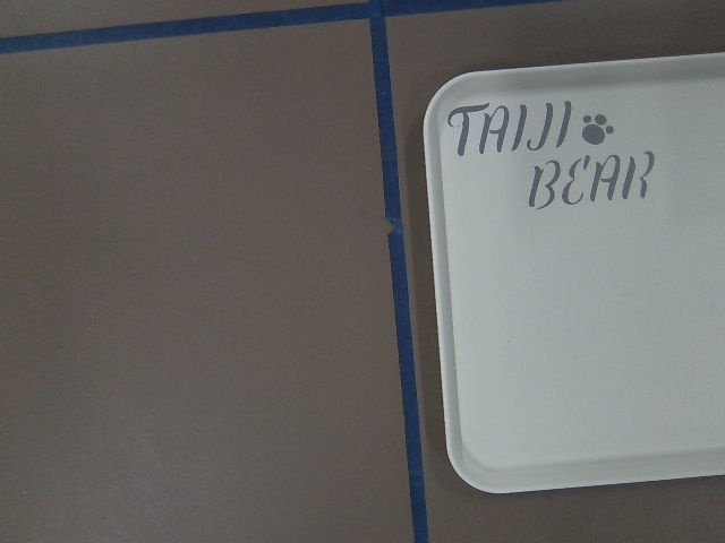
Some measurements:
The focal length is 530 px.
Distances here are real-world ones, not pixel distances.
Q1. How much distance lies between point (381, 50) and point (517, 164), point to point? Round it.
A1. The segment joining point (381, 50) and point (517, 164) has a length of 11cm.

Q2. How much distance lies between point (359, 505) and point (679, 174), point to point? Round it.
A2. The segment joining point (359, 505) and point (679, 174) has a length of 30cm.

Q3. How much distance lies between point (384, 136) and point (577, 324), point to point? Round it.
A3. The segment joining point (384, 136) and point (577, 324) has a length of 17cm.

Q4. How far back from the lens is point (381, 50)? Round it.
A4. The depth of point (381, 50) is 33cm.

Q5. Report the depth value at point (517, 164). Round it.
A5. Along the camera's viewing axis, point (517, 164) is 33cm out.

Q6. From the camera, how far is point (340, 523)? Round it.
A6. By my estimate, point (340, 523) is 35cm from the camera.

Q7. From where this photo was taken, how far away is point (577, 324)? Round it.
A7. In camera coordinates, point (577, 324) has a depth of 34cm.

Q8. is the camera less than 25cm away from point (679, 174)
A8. nope

